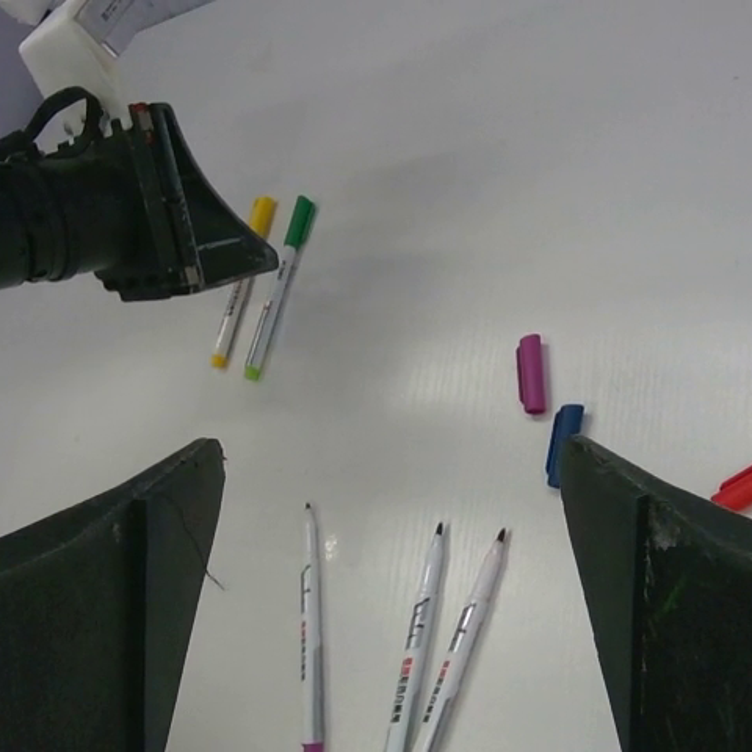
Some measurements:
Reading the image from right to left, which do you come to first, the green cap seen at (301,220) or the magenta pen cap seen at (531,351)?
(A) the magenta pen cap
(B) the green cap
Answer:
A
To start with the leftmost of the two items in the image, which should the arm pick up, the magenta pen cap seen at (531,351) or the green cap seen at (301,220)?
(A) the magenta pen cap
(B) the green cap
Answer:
B
